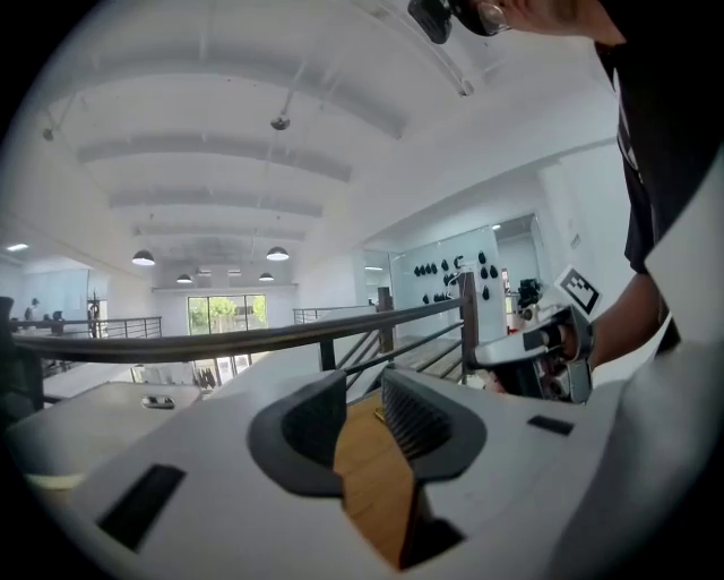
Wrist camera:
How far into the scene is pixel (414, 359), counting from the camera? 275 centimeters.
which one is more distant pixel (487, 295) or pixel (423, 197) Pixel (487, 295).
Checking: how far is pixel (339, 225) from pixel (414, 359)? 314 centimeters.
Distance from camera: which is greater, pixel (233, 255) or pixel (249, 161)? Pixel (233, 255).
